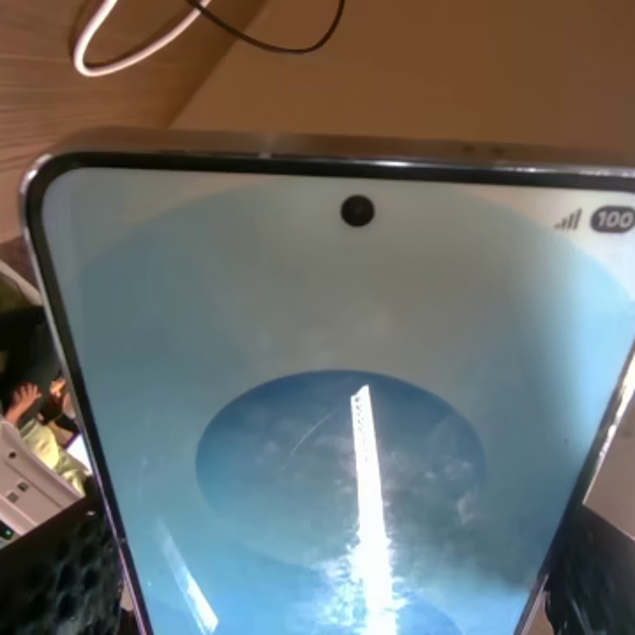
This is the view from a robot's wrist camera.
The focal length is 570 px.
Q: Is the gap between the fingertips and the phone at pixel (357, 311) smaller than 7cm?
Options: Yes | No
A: Yes
